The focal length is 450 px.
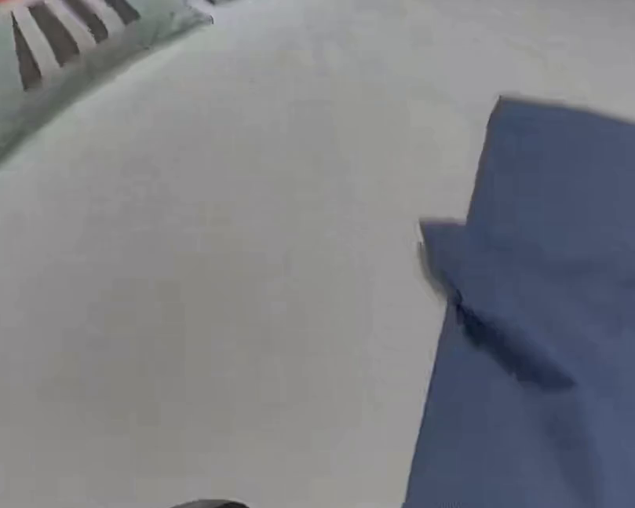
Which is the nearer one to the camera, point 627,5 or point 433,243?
point 433,243

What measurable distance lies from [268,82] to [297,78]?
0.090 ft

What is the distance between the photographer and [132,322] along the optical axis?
221 mm

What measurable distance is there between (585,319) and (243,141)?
10.11 inches

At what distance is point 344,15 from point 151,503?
568 mm

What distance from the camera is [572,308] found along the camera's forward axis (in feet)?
0.558

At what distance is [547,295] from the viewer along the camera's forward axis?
0.584 feet

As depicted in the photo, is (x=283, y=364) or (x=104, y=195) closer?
(x=283, y=364)

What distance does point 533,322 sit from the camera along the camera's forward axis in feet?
0.558

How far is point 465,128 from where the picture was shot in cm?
29.1

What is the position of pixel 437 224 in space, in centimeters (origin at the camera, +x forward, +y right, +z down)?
(22.3, 6.1, -1.6)

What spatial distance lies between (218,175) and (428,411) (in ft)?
0.687

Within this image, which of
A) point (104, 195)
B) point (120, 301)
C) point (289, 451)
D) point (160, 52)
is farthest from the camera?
point (160, 52)

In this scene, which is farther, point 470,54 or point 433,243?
point 470,54

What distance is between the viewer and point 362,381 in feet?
0.561

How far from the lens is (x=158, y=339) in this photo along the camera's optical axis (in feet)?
0.688

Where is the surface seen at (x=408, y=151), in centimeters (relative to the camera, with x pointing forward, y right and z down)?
(27.9, 5.5, -6.6)

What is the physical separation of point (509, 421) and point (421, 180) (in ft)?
0.503

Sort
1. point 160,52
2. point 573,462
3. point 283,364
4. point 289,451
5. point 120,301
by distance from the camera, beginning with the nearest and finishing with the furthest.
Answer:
1. point 573,462
2. point 289,451
3. point 283,364
4. point 120,301
5. point 160,52

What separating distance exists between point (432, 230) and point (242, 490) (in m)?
0.148

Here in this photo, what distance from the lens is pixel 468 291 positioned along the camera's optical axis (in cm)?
18.9

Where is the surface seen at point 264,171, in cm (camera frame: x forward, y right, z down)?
(28.9, -3.6, -5.2)

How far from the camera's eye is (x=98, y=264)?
260 millimetres
